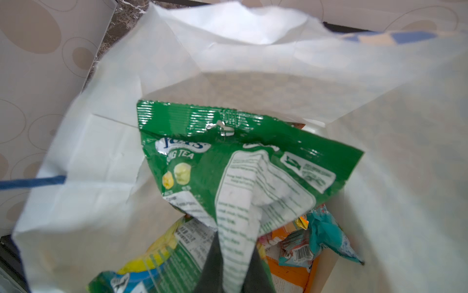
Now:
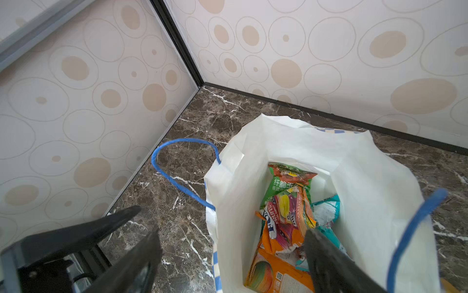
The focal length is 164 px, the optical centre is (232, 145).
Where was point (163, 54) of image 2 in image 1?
out of view
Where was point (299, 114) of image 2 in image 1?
hidden
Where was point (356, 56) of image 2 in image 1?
out of view
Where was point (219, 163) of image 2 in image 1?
[71, 182]
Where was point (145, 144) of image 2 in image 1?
[55, 110]
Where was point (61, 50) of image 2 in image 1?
out of view
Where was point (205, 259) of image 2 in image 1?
hidden
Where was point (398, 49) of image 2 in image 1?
out of view
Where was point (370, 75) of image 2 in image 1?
out of view
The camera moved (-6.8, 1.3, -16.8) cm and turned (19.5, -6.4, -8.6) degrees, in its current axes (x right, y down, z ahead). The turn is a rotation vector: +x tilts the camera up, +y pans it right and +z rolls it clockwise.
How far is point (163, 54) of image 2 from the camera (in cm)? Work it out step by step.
In image 1: out of view, so can't triangulate
Depth by eye ≈ 64.8 cm
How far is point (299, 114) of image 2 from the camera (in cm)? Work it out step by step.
In image 1: hidden, so can't triangulate
Depth by eye ≈ 57.0 cm
